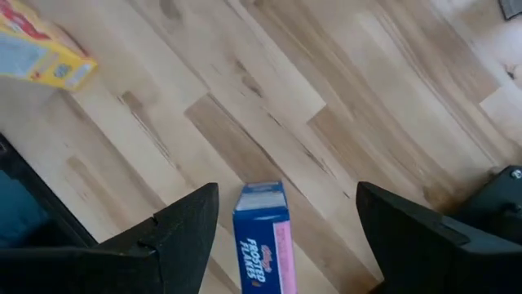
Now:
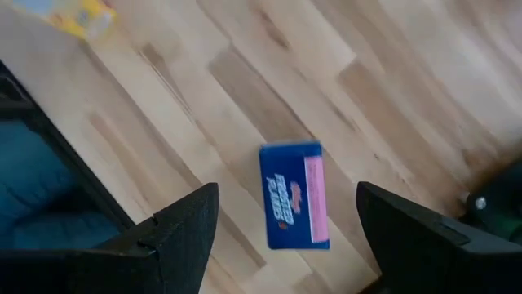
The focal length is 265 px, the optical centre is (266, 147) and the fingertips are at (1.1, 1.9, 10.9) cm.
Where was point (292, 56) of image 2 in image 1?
[266, 103]
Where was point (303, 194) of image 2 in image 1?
[273, 256]
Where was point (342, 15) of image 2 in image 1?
[311, 65]
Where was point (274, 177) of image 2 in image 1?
[246, 241]
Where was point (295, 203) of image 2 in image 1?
[266, 264]
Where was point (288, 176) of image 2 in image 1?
[259, 240]
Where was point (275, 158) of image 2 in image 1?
[247, 223]
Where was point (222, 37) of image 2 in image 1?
[200, 85]
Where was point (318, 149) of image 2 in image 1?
[286, 214]
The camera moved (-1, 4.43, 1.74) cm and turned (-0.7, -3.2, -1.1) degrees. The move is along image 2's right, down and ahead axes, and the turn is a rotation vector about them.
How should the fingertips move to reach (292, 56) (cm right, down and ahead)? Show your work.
Same point in image 1: (266, 103)
Lens distortion: small
Without the rotation = (266, 103) rotated by (0.7, 3.2, 1.1) degrees = (282, 100)
Shift in y = 100 - 56 = 44 px
Pixels from centre = 100 - 147 = -47 px
Depth = (focal length × move down - pixels from centre × move ahead) / shift = (265 × 4.43 - (-47) × 1.74) / 44 = (1173.95 - (-81.78)) / 44 = 1255.73 / 44 = 28.5 cm
Right of the camera = (x - centre x) × depth / focal length = (292 - 266) × 28.5 / 265 = 2.8 cm
Down from the camera = (y - centre y) × depth / focal length = (56 - 147) × 28.5 / 265 = -9.8 cm
From the fingertips = (right, down, depth) - fingertips = (2.8, -9.8, 28.5) - (1.1, 1.9, 10.9) = (1.7, -11.7, 17.6) cm
Between the fingers? no
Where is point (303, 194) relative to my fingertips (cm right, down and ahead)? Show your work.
Same point in image 1: (273, 256)
Lens distortion: small
Without the rotation = (273, 256) rotated by (0.7, 3.2, 1.1) degrees = (286, 253)
Shift in y = 253 - 194 = 59 px
Pixels from centre = 253 - 147 = 106 px
Depth = (focal length × move down - pixels from centre × move ahead) / shift = (265 × 4.43 - 106 × 1.74) / 59 = (1173.95 - 184.44) / 59 = 989.51 / 59 = 16.8 cm
Right of the camera = (x - centre x) × depth / focal length = (303 - 266) × 16.8 / 265 = 2.3 cm
Down from the camera = (y - centre y) × depth / focal length = (194 - 147) × 16.8 / 265 = 3.0 cm
From the fingertips = (right, down, depth) - fingertips = (2.3, 3.0, 16.8) - (1.1, 1.9, 10.9) = (1.2, 1.1, 5.9) cm
Between the fingers? no
